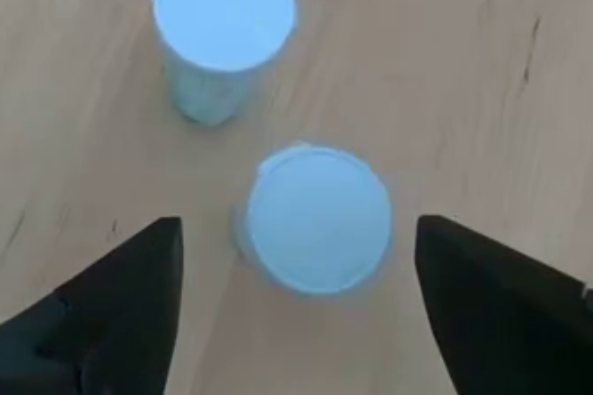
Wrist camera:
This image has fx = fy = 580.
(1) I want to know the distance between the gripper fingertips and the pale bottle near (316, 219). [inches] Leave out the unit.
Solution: 0.4
